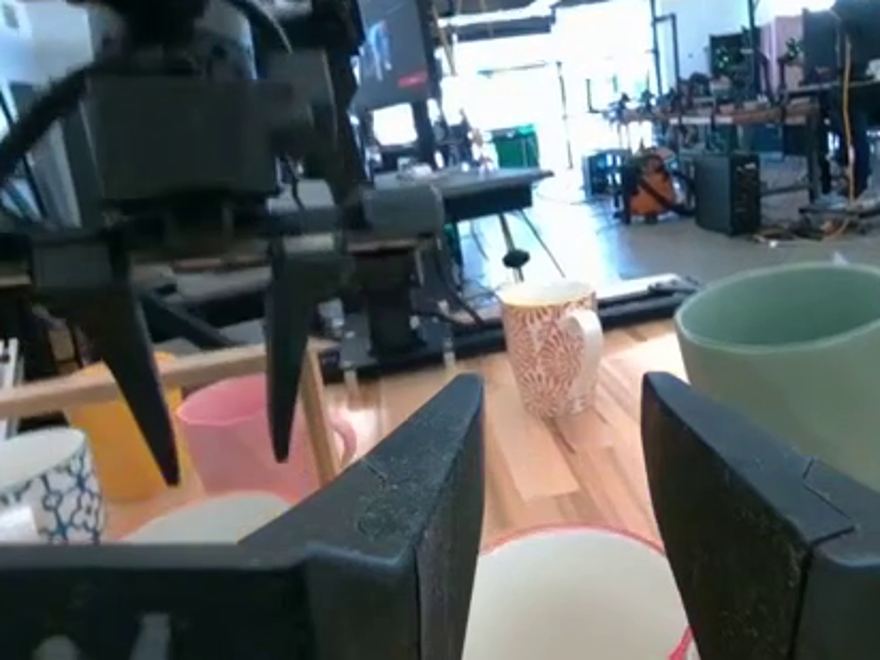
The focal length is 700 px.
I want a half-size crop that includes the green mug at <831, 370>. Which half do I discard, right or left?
left
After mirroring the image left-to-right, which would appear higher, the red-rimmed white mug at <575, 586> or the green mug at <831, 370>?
the green mug
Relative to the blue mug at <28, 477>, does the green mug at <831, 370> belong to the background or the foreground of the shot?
the foreground
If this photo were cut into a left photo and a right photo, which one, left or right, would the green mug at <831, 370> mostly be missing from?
left
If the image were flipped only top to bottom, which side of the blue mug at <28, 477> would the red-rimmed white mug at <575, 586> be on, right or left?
right
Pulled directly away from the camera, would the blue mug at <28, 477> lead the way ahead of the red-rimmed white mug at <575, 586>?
yes
